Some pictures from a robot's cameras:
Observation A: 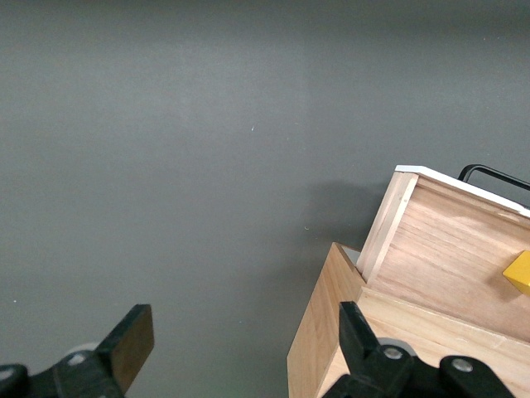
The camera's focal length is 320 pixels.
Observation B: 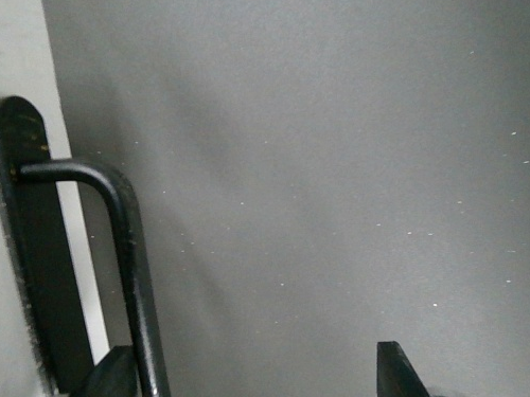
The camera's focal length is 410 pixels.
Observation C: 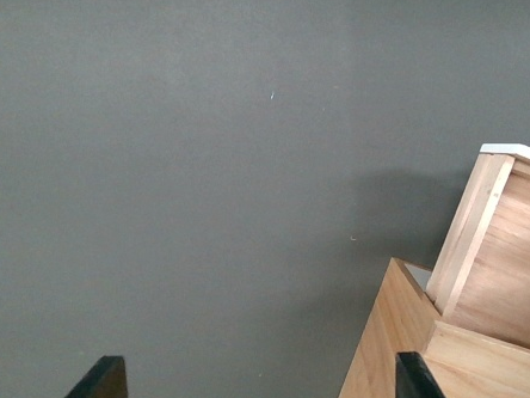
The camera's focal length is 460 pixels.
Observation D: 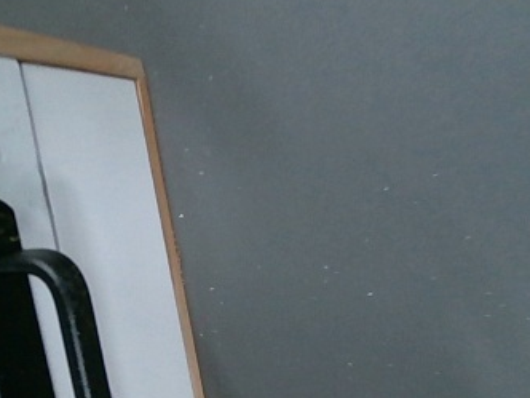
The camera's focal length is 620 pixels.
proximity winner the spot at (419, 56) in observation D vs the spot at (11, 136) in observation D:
spot at (11, 136) in observation D
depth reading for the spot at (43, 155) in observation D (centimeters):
26.1
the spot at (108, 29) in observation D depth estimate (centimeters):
37.2
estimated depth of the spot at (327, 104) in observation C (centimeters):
56.5
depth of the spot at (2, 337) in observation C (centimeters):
66.0
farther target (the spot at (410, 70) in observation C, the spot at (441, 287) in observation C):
spot at (410, 70) in observation C
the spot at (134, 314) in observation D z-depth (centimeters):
31.4
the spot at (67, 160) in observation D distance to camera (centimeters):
27.7
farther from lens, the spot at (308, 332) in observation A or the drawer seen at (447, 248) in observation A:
spot at (308, 332) in observation A
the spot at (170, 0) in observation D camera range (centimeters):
36.0
